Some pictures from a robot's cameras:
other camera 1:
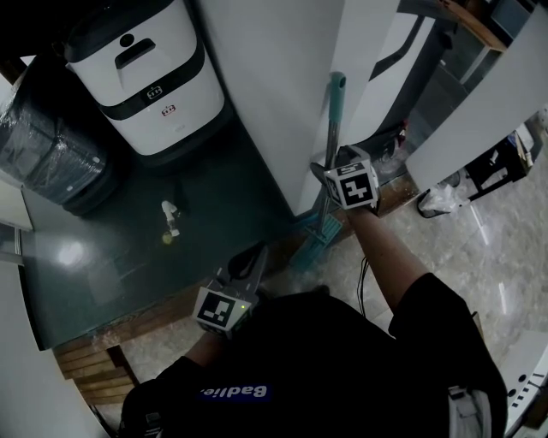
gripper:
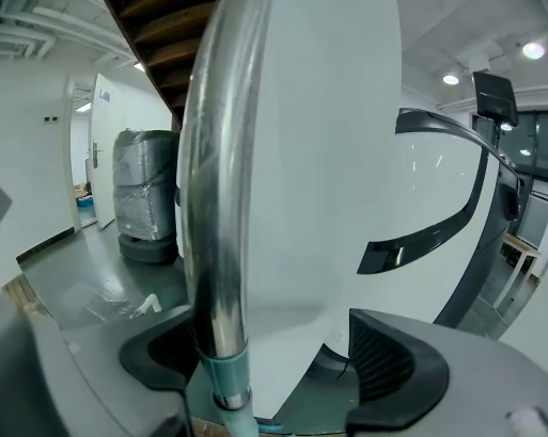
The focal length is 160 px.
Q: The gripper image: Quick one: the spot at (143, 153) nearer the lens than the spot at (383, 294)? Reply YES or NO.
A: NO
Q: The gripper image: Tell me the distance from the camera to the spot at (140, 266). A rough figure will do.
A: About 1.06 meters
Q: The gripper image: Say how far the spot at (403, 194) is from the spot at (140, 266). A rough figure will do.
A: About 1.64 meters
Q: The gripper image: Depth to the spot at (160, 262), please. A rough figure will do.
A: About 1.14 meters
